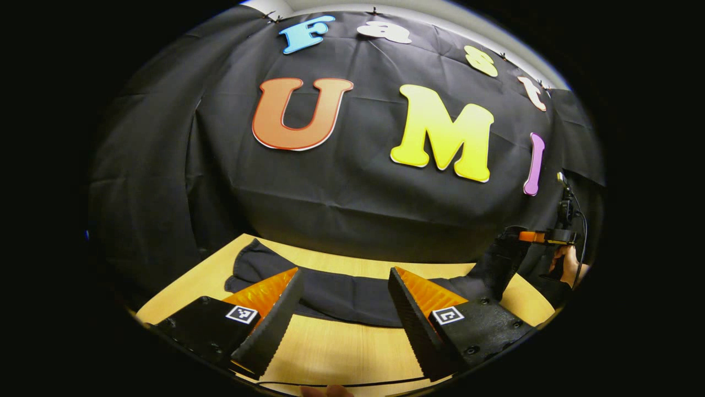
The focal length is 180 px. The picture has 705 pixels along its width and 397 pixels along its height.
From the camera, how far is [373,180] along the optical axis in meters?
0.478

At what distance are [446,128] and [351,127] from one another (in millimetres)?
279

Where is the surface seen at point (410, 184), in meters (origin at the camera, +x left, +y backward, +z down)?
(-0.165, -0.470, -0.055)

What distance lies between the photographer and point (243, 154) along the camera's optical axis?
0.466 m

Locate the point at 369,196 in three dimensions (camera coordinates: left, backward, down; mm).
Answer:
(-51, -488, -18)

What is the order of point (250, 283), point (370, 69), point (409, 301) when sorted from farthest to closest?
1. point (370, 69)
2. point (250, 283)
3. point (409, 301)

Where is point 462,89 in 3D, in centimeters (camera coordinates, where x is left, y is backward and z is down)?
(-36.1, -36.8, -41.2)

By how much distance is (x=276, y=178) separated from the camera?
0.486 m

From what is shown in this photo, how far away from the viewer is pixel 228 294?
0.266m

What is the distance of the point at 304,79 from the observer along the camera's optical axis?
0.433 meters

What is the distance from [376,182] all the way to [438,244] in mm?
312

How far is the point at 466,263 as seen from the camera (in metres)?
0.540

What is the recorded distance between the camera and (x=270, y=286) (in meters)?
0.098

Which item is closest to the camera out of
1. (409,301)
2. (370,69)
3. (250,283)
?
(409,301)

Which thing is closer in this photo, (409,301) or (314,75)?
(409,301)

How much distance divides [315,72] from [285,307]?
2.189 feet

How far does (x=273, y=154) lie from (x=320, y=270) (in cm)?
40.6

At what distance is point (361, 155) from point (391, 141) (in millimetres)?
96

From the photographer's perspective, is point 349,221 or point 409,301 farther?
point 349,221

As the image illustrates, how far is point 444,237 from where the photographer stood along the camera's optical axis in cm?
50.6

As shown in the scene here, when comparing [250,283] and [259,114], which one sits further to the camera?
[259,114]

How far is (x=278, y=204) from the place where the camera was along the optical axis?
504 mm
